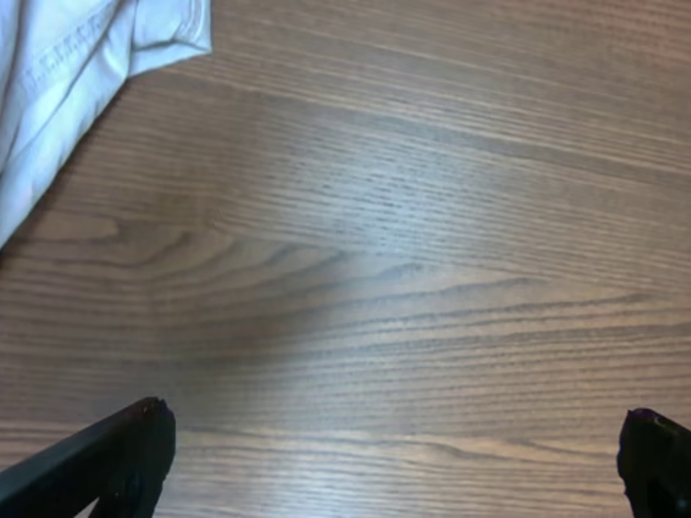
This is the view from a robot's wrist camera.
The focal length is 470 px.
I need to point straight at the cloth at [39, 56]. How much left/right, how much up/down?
Shift 15.7 centimetres to the left and 6.3 centimetres up.
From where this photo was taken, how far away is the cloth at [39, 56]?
It's 20.2 centimetres away.
